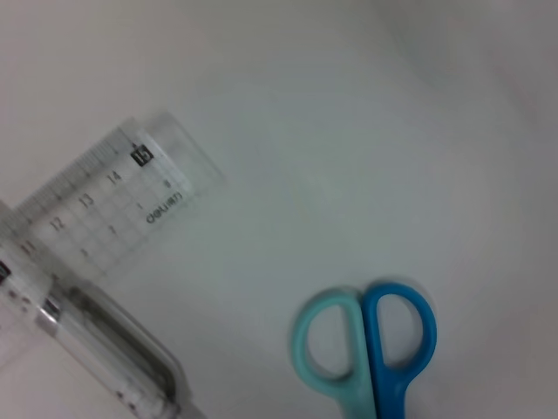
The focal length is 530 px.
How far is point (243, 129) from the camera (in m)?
0.18
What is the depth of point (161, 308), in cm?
16.9
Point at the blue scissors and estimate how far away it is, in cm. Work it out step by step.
Position in the image: (372, 388)
Edges: (291, 350), (433, 350)
Apparent size = 433 - 291 = 142 px
Real size ≈ 5.3 cm
Distance from the camera = focal length * real size / apparent size = 530 * 5.3 / 142 = 19.8 cm
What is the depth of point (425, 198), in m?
0.20
